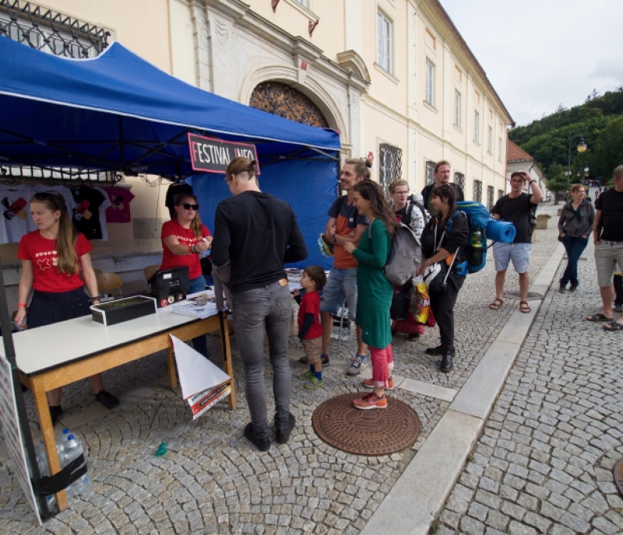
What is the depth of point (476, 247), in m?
3.387
